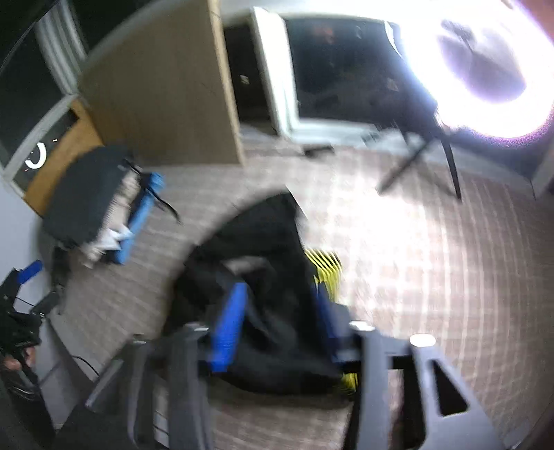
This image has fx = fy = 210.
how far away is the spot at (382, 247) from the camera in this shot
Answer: Around 34.7 cm
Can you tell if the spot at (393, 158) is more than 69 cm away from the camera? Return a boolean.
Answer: False
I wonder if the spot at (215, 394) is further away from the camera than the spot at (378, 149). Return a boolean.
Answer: False
